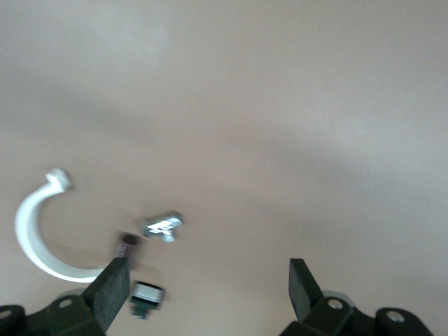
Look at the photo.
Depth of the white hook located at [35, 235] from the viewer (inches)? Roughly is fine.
16 inches
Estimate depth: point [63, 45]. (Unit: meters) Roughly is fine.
0.34 meters
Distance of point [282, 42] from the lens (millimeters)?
350 millimeters
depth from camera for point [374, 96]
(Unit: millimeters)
374 millimeters
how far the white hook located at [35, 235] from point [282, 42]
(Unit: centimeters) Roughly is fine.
46 centimeters
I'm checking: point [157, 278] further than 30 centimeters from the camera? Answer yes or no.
yes
